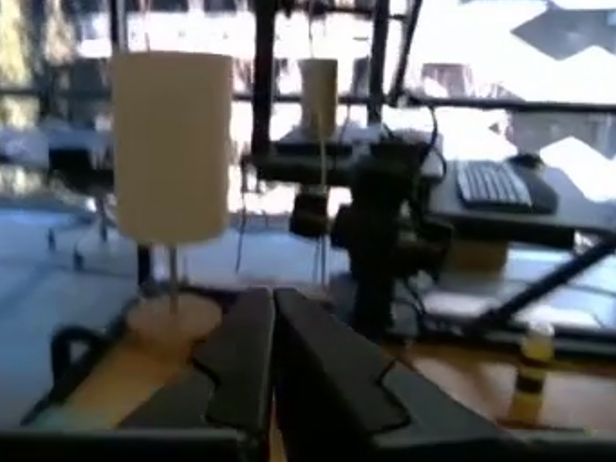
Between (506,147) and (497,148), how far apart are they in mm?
48

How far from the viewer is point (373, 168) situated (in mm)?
719

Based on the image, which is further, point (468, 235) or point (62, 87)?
point (62, 87)

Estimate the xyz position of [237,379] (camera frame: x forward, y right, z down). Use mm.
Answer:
(69, -9, 18)

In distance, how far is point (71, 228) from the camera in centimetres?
361.2

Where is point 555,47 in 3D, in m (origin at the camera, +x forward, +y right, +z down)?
(3.317, 1.296, -0.980)

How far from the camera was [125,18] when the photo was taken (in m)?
3.39

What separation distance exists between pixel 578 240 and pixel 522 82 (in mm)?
2319

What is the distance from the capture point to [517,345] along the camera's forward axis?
88.8 centimetres

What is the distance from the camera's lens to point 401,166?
723mm

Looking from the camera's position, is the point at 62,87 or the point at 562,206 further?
the point at 62,87

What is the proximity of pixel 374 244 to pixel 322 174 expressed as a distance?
0.64m

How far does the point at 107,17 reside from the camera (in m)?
3.39

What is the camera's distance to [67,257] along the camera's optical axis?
3219 millimetres

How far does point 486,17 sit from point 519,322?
2.77m

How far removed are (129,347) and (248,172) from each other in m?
0.69

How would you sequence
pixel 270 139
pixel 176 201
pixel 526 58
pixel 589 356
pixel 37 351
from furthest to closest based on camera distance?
pixel 526 58 > pixel 37 351 > pixel 270 139 > pixel 589 356 > pixel 176 201

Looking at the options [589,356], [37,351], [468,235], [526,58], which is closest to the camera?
[589,356]

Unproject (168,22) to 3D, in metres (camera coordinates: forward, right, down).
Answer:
(3.402, -0.839, -1.259)

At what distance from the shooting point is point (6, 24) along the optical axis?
3.42 m

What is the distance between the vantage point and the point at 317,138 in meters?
1.48

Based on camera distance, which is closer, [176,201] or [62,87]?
[176,201]
